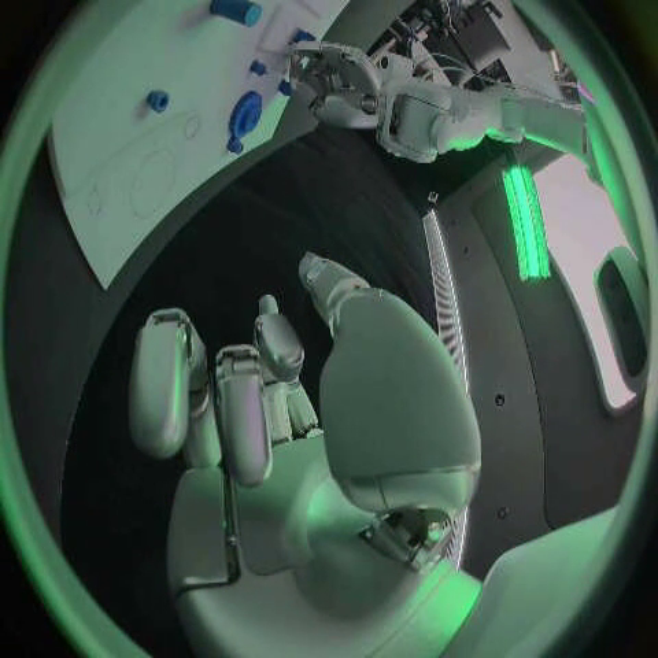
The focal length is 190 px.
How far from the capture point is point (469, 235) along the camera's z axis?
1.669 meters

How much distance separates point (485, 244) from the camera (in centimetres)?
141.5

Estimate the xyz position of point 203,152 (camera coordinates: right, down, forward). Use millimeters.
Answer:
(-157, -184, 169)

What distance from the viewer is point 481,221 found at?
152.2 cm

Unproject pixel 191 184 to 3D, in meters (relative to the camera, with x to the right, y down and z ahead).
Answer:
(-0.183, -0.160, 0.187)

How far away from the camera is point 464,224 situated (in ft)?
5.873

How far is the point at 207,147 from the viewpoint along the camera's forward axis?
0.169 meters

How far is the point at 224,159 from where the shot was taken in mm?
225

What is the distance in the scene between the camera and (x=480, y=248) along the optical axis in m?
1.474

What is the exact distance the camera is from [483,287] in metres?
1.346

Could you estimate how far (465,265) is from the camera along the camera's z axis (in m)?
1.625
